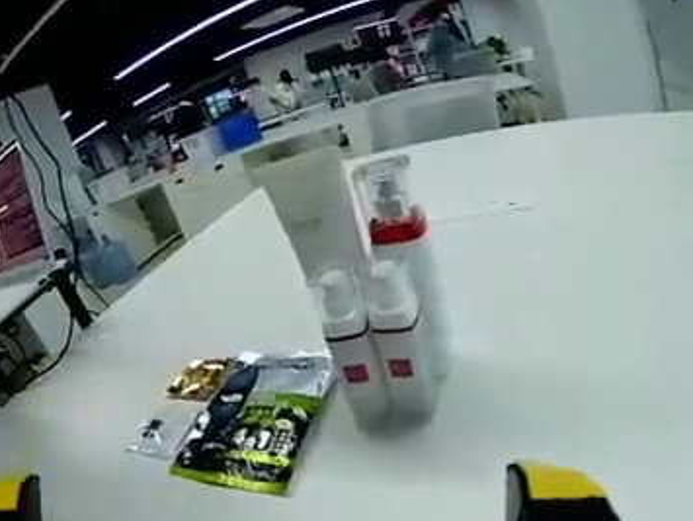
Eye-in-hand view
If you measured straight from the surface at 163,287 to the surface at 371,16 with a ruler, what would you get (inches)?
Approximately 221.1 in

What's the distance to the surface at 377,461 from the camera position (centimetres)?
Approximately 25.2 cm

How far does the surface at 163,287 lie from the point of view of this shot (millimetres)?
Approximately 693 mm

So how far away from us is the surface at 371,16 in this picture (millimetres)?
Approximately 5038 mm

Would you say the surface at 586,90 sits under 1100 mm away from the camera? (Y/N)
N

